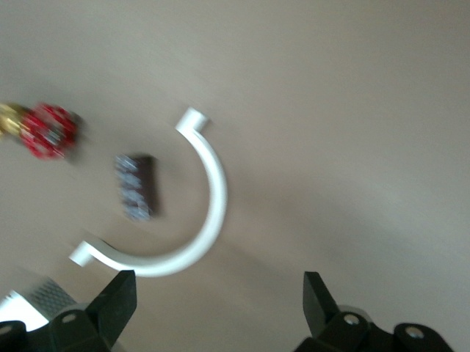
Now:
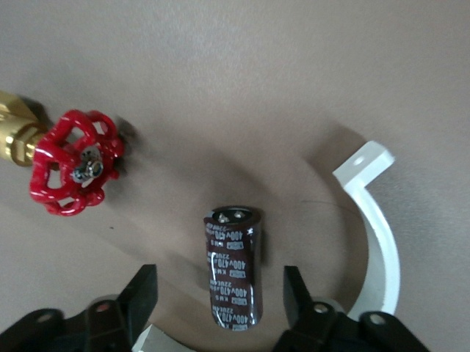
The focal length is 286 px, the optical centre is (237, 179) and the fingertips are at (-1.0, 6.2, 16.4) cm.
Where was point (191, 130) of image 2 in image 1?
[110, 116]
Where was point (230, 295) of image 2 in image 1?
[136, 199]
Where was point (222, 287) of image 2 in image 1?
[131, 195]
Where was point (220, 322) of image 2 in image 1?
[133, 218]
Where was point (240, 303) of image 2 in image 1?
[142, 204]
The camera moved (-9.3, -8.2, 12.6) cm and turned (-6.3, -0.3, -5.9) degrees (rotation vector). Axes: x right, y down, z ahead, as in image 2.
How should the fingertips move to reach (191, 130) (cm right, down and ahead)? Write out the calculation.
Same point in image 1: (110, 116)
Lens distortion: small
Without the rotation = (110, 116) rotated by (6.3, 0.3, 5.9) degrees = (117, 69)
Shift in x = 117 − 191 = -74 px
Pixels from centre = 117 − 237 = -120 px
Depth = (focal length × move right − pixels from centre × move ahead) / shift = (286 × (-9.3) − (-120) × 12.6) / (-74) = (-2659.8 − (-1512)) / (-74) = -1147.8 / (-74) = 15.5 cm
Right of the camera = (x − centre x) × depth / focal length = (191 − 237) × 15.5 / 286 = -2.5 cm
Down from the camera = (y − centre y) × depth / focal length = (130 − 179) × 15.5 / 286 = -2.7 cm
Offset = (right, down, depth) − fingertips = (-2.5, -2.7, 15.5) − (-1.0, 6.2, 16.4) = (-1.5, -8.9, -0.9) cm
Would closing now pinch that exact spot? no
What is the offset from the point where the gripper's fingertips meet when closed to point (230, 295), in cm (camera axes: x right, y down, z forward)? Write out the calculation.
Same point in image 1: (136, 199)
Lens distortion: small
Without the rotation = (136, 199) rotated by (6.3, 0.3, 5.9) degrees = (138, 157)
Shift in y = 157 − 295 = -138 px
Pixels from centre = 157 − 179 = -22 px
Depth = (focal length × move down − pixels from centre × move ahead) / shift = (286 × (-8.2) − (-22) × 12.6) / (-138) = (-2345.2 − (-277.2)) / (-138) = -2068 / (-138) = 15.0 cm
Right of the camera = (x − centre x) × depth / focal length = (230 − 237) × 15.0 / 286 = -0.4 cm
Down from the camera = (y − centre y) × depth / focal length = (295 − 179) × 15.0 / 286 = 6.1 cm
Offset = (right, down, depth) − fingertips = (-0.4, 6.1, 15.0) − (-1.0, 6.2, 16.4) = (0.6, -0.1, -1.4) cm
Would closing now pinch that exact spot? yes
